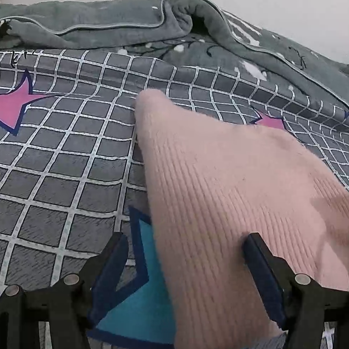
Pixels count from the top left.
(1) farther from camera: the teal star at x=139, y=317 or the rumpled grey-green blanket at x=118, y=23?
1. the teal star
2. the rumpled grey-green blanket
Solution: 2
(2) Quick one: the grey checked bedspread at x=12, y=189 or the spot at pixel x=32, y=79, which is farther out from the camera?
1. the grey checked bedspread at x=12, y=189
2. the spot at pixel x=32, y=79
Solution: 2
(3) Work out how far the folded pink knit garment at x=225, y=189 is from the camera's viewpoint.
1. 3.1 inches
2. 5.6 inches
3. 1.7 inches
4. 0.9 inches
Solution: 2
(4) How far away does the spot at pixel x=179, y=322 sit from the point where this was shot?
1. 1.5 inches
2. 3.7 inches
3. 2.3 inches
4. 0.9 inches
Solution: 2
